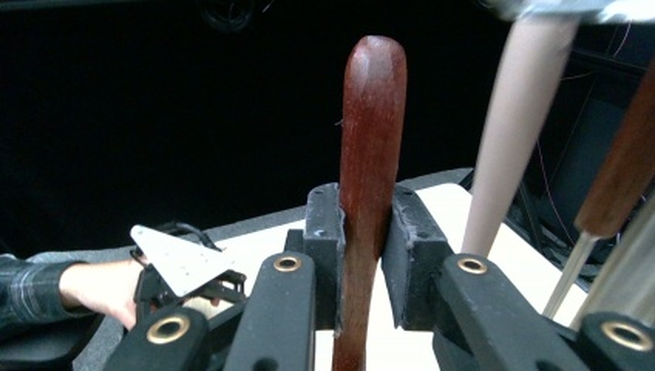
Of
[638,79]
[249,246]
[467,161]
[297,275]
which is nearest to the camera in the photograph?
[297,275]

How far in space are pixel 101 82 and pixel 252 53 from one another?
427mm

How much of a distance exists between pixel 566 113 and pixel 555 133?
88mm

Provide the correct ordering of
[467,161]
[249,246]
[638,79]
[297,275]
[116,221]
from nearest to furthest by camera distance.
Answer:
1. [297,275]
2. [249,246]
3. [638,79]
4. [116,221]
5. [467,161]

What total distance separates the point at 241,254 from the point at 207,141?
2.189ft

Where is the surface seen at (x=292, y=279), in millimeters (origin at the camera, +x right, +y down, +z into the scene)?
(-7, 18, 65)

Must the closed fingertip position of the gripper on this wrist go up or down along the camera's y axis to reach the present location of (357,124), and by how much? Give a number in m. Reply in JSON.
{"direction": "up", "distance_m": 0.021}

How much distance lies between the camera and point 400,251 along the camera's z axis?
0.079 m

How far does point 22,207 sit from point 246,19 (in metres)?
0.920

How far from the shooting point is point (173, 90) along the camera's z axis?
99.4 centimetres

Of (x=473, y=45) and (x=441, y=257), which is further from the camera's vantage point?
(x=473, y=45)

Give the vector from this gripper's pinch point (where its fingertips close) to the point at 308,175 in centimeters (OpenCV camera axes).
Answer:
(-8.1, -4.5, 118.1)

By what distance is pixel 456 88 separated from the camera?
128.6cm

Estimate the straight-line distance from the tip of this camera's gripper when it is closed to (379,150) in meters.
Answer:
0.036

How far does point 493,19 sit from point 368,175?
4.492 feet

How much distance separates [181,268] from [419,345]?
0.294 m

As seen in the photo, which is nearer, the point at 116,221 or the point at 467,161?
the point at 116,221

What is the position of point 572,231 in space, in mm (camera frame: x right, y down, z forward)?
(973, 181, 1322)

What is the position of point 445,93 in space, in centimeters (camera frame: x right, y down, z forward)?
(45.4, -35.1, 128.2)

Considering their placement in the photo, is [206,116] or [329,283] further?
[206,116]

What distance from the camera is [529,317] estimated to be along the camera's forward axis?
5.4cm

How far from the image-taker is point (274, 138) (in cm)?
117.1

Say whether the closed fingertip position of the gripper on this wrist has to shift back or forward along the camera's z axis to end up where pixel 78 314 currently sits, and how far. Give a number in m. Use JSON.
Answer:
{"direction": "forward", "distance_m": 0.288}

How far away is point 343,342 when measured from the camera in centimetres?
11.7

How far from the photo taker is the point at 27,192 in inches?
40.70

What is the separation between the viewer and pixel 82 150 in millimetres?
1013

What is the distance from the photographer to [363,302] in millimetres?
102
